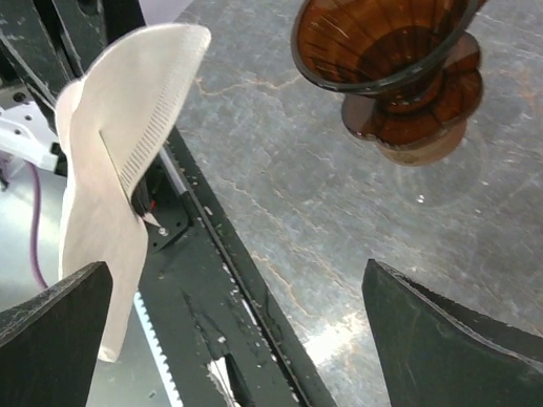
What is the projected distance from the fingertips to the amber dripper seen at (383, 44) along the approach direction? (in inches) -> 7.9 inches.
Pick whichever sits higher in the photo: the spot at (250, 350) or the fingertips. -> The fingertips.
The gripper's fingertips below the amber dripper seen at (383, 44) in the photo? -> Yes.
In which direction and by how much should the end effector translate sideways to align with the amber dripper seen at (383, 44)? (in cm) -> Right 9.9 centimeters.
